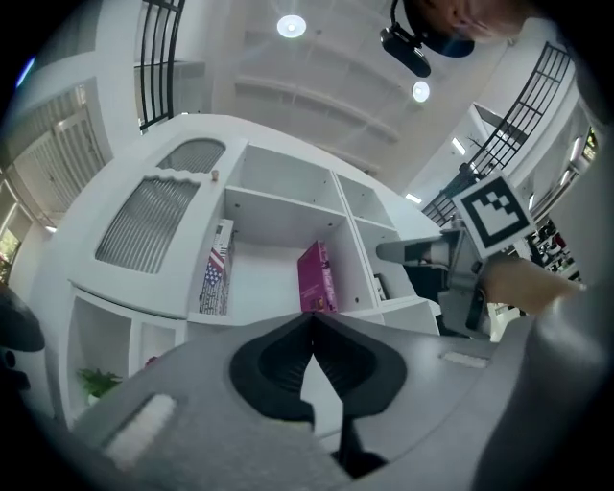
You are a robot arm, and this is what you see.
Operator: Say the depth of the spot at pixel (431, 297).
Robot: 14.2 centimeters
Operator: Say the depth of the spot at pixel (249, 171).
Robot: 59.7 centimeters
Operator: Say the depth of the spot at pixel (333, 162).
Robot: 143.4 centimeters
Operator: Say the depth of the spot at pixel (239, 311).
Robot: 41.0 centimeters
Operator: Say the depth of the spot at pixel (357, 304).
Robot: 37.8 centimeters
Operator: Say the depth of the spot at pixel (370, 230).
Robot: 56.3 centimeters
